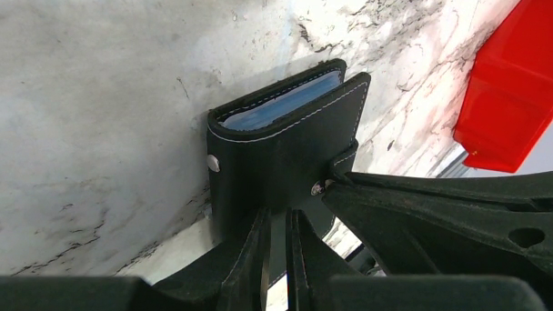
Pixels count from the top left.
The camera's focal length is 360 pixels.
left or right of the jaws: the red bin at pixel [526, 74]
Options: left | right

right

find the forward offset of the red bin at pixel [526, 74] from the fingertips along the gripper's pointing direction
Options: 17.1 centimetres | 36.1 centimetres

17.1 centimetres

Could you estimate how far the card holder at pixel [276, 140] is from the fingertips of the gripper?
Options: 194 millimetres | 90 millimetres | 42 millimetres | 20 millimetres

42 millimetres

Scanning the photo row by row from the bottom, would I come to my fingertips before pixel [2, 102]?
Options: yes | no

yes

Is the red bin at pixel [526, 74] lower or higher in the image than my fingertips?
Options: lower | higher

higher

